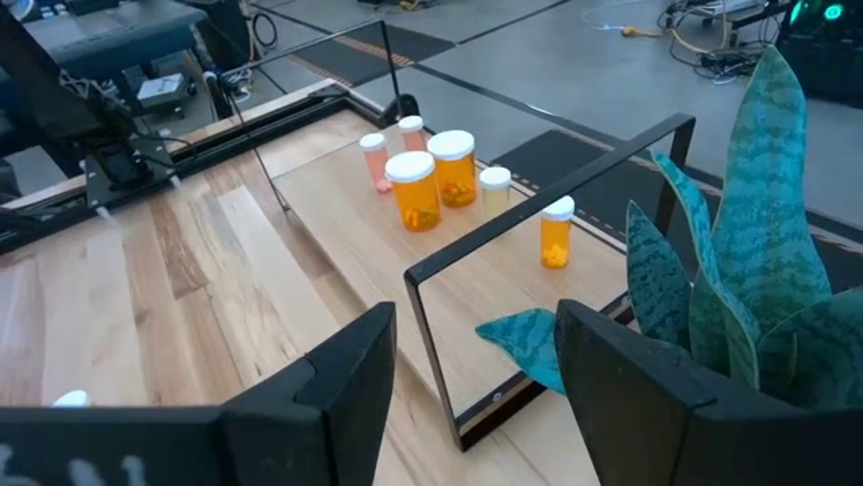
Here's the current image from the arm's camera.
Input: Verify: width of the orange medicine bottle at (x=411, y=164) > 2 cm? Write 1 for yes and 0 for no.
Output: 1
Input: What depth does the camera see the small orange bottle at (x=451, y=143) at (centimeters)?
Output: 41.4 cm
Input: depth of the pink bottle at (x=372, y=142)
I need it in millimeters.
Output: 451 mm
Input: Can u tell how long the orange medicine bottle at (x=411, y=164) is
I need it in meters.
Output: 0.076 m
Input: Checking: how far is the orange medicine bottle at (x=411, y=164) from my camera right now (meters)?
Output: 0.394 m
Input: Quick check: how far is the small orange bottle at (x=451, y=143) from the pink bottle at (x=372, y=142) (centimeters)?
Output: 8.8 cm
